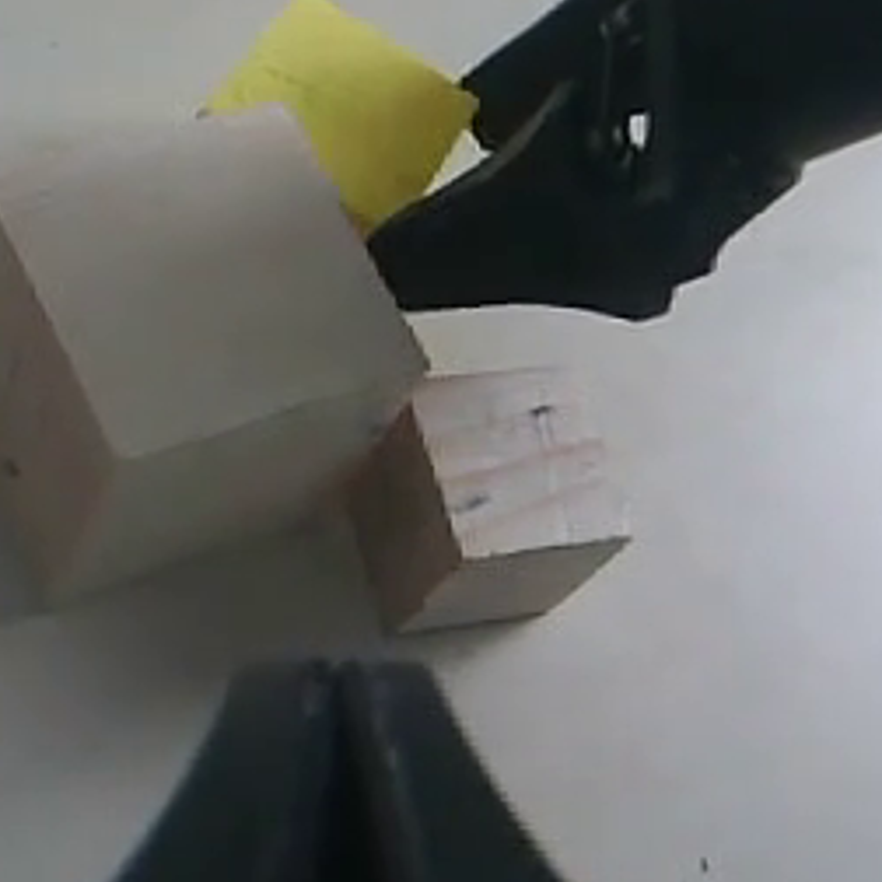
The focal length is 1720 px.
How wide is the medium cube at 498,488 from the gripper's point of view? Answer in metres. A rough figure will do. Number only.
0.07

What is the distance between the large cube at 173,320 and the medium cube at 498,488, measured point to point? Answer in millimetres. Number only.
95

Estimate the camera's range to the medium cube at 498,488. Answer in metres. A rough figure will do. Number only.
0.42

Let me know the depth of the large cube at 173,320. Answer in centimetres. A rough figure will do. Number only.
37

